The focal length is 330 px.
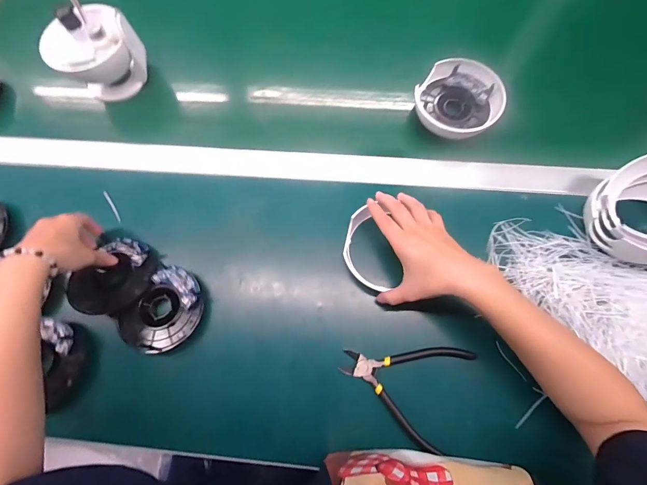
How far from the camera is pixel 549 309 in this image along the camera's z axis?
1.292 ft

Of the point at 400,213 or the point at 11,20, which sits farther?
the point at 11,20

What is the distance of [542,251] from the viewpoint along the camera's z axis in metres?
0.415

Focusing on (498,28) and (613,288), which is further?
(498,28)

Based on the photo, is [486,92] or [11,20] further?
[11,20]

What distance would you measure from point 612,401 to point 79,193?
663mm

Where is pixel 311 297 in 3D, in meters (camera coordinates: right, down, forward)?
(-0.015, 0.071, 0.426)

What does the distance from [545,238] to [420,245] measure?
193 mm

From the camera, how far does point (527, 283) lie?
0.404 meters

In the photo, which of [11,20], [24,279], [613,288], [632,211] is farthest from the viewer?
[11,20]

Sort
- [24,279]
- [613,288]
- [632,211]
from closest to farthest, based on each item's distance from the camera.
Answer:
[24,279]
[613,288]
[632,211]

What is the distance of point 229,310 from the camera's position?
1.401ft

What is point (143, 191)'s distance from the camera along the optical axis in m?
0.470

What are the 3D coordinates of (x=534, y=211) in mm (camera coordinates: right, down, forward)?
(276, -40, 434)

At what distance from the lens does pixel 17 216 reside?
1.496 feet

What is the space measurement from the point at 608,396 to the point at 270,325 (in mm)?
350

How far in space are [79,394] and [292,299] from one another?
26.7 cm

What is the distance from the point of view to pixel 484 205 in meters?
0.458

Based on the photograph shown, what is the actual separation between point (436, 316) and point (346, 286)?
0.119 m

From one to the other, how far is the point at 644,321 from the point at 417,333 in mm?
253

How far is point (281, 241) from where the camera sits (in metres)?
0.448

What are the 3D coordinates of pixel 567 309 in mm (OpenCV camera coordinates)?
(287, 79, 389)

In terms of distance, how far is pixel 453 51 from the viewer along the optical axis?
88.2 centimetres
